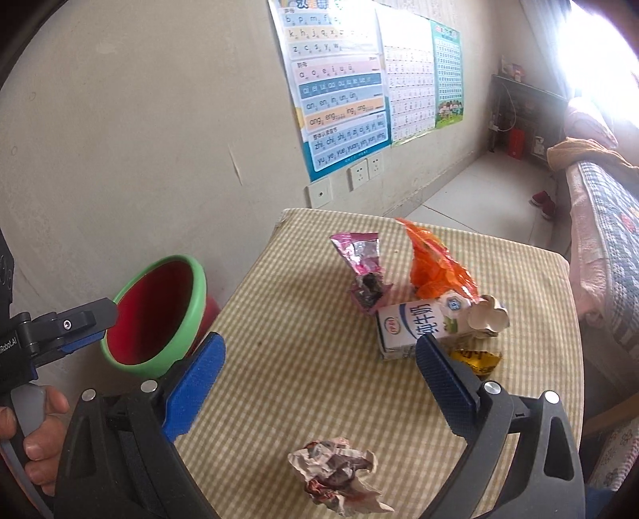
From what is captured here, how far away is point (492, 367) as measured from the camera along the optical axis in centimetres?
17.9

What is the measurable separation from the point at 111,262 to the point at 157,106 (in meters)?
0.351

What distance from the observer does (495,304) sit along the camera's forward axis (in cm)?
20.0

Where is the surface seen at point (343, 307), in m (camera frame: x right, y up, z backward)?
(0.030, -0.050, -0.314)

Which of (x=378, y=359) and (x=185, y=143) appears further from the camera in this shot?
(x=185, y=143)

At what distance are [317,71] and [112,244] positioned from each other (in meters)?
0.654

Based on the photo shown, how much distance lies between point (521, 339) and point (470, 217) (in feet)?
3.440

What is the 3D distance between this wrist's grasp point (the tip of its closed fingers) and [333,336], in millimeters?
166

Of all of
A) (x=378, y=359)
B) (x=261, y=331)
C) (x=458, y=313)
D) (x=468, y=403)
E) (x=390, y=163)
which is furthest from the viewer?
(x=390, y=163)

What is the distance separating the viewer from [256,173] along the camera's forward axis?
1.838 ft

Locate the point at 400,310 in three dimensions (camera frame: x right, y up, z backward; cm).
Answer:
(8.7, -4.5, -25.3)

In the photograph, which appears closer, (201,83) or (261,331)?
(261,331)

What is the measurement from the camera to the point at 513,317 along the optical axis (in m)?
0.248

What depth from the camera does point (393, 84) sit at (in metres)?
0.662

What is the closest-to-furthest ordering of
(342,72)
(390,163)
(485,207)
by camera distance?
(342,72) → (390,163) → (485,207)

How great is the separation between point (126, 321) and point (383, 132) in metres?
0.951

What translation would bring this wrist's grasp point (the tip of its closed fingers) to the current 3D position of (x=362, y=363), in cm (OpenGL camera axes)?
(4.6, -6.9, -13.0)

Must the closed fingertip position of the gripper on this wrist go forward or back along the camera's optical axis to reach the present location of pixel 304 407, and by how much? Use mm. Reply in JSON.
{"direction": "forward", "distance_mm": 104}

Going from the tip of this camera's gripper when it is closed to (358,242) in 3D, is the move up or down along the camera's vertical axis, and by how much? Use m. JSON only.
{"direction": "up", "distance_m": 0.075}

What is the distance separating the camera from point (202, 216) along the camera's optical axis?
1.714 feet

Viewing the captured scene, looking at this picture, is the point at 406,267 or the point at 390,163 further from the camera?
the point at 390,163

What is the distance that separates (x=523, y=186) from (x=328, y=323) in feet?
5.838

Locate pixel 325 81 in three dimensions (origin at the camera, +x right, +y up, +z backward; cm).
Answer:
(1.4, 50.8, -52.4)

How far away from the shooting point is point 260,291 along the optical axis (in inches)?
14.08

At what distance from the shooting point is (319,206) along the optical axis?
75.4 cm

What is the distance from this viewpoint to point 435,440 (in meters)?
0.181

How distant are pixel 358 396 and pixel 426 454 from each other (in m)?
0.100
